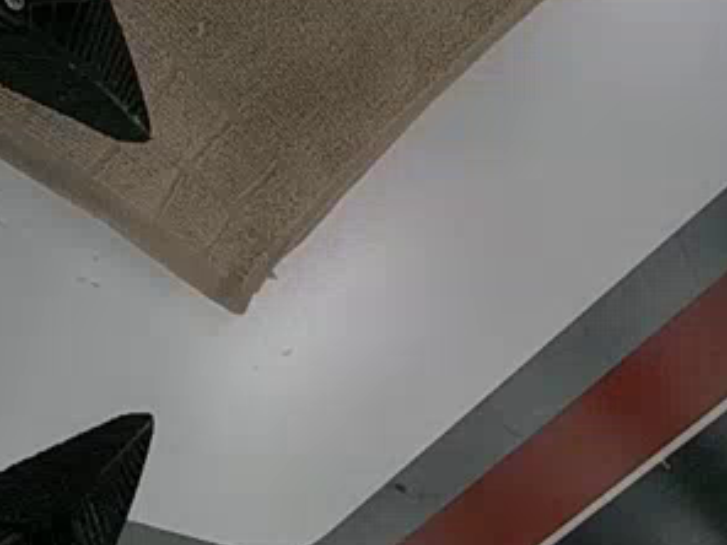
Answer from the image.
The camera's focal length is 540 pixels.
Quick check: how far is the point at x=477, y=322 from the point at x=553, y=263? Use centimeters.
6.1 cm
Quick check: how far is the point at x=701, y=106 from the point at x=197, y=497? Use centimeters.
39.4 cm
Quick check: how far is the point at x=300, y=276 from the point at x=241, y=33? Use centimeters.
12.3 cm
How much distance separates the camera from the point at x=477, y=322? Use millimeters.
345 mm
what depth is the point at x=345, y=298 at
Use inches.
11.9 in
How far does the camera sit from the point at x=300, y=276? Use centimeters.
28.4 cm
